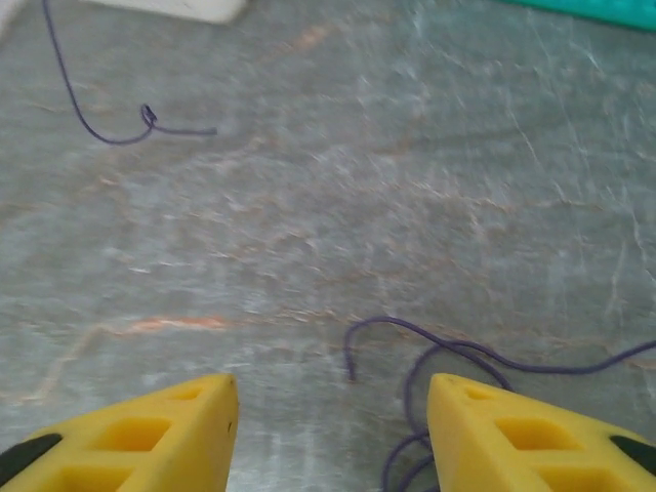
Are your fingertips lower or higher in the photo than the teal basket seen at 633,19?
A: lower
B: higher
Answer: A: lower
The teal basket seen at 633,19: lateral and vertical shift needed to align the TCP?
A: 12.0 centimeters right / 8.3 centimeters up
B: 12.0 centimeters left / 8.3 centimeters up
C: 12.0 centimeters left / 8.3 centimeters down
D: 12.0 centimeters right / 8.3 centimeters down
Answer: A: 12.0 centimeters right / 8.3 centimeters up
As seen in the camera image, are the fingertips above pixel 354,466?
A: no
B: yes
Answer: B: yes
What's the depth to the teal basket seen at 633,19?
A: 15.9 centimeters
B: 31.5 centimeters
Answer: A: 15.9 centimeters
